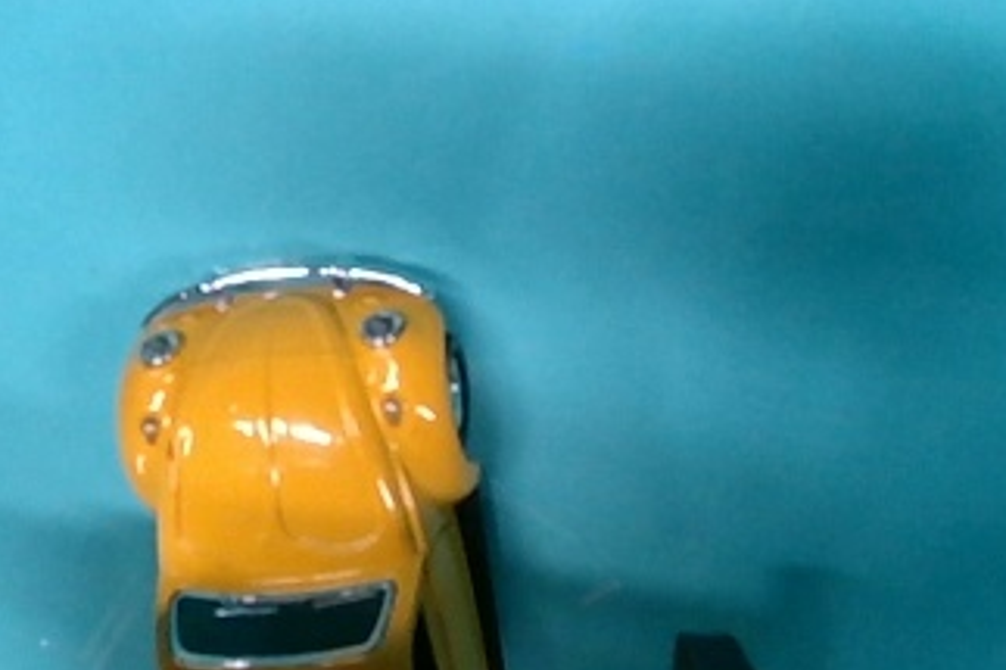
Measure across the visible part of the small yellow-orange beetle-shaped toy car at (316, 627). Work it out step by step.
True size ≈ 4.9 cm
Opposite edges: (157, 649), (493, 603)
Size in the image = sqrt((493 - 157)^2 + (649 - 603)^2) = 339 px
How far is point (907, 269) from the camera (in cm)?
16.8
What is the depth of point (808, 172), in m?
0.17
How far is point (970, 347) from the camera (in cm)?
16.8
